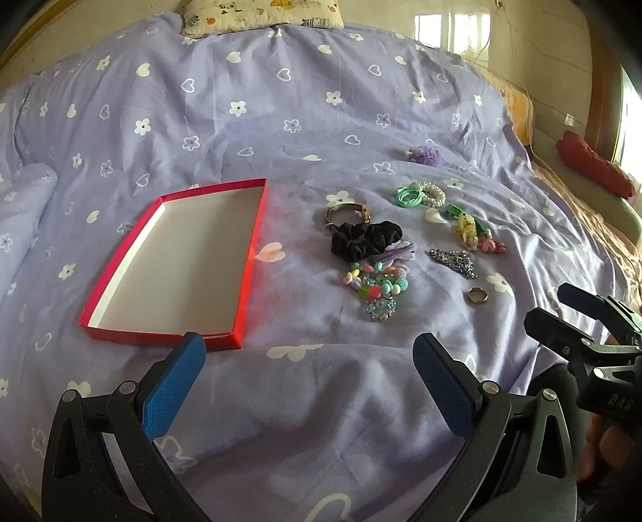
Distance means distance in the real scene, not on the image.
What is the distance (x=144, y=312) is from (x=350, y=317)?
231mm

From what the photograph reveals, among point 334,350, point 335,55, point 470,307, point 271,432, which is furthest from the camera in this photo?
point 335,55

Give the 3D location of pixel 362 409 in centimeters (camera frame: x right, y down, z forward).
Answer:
(3.4, 9.3, 13.7)

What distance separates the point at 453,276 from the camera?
0.813 ft

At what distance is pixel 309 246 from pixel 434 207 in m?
0.22

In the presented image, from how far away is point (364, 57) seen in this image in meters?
0.49

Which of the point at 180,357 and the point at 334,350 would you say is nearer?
the point at 180,357

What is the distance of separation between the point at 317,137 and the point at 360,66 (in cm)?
25.6

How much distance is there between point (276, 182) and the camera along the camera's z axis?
0.42 meters

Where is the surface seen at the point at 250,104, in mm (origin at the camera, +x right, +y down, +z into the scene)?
(-143, -389, 501)

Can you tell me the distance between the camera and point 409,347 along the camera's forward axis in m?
0.18

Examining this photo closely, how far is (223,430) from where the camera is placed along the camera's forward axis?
134 mm

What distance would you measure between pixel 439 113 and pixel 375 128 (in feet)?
0.72

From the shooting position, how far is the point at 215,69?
0.43 metres

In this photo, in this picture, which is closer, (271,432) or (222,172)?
(271,432)

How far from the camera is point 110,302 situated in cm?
24.8

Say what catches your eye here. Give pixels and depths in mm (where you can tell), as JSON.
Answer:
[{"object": "purple fuzzy hair tie", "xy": [425, 154]}, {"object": "metal ring", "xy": [477, 296]}, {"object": "red cushion", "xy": [593, 162]}, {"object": "watch", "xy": [346, 212], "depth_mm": 349}, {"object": "shallow red box", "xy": [257, 224], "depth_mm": 300}, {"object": "black scrunchie", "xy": [365, 238], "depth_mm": 286}]

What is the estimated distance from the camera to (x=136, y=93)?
37.3 centimetres
